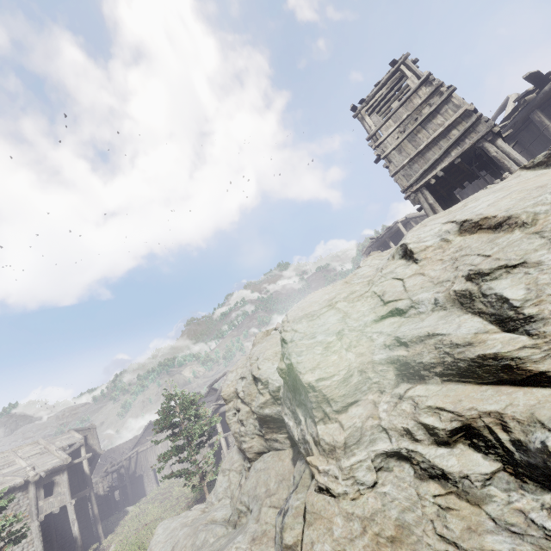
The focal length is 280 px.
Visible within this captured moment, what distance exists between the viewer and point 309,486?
15.0 ft

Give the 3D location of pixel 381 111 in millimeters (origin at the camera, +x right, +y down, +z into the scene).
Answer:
(6042, -9320, 15656)

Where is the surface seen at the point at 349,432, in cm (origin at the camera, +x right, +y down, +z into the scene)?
(113, 239, 418)

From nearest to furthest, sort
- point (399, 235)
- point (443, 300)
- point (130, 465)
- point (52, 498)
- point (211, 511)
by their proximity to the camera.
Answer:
1. point (443, 300)
2. point (211, 511)
3. point (52, 498)
4. point (399, 235)
5. point (130, 465)

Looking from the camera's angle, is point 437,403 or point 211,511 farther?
point 211,511

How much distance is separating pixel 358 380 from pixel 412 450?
115cm

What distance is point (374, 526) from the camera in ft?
11.8

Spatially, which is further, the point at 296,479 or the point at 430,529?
the point at 296,479

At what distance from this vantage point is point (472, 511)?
324 centimetres

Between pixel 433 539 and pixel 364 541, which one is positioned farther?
pixel 364 541

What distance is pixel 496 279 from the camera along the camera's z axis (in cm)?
374

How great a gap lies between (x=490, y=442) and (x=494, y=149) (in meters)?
11.0

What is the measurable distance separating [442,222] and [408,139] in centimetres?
915

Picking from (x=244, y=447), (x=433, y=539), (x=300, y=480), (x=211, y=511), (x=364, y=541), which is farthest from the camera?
(x=211, y=511)

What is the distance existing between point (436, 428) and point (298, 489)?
280cm

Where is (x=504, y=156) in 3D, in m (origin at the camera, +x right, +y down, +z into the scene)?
(8.28, -4.32, 9.98)

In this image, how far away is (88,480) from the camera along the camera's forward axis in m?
25.5

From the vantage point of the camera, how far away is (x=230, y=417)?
11.7 meters

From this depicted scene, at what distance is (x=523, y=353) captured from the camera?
129 inches

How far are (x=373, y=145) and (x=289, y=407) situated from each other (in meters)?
12.6

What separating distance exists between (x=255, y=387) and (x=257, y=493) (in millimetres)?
3112

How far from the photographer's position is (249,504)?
27.0 ft

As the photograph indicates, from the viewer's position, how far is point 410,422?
3.94 meters
